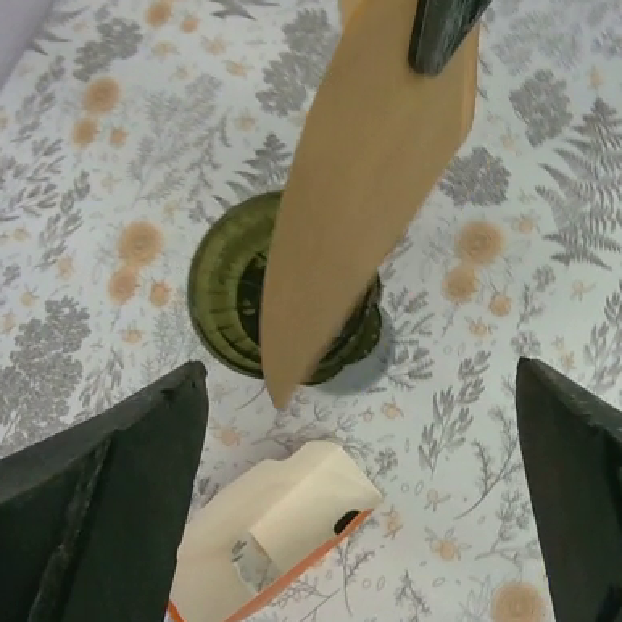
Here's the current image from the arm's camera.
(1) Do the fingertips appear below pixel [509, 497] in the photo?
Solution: No.
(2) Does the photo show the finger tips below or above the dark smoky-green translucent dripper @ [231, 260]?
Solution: Below.
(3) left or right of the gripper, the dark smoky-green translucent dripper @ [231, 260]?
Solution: Left.
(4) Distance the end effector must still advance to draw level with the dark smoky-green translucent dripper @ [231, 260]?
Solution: ~0.175 m.
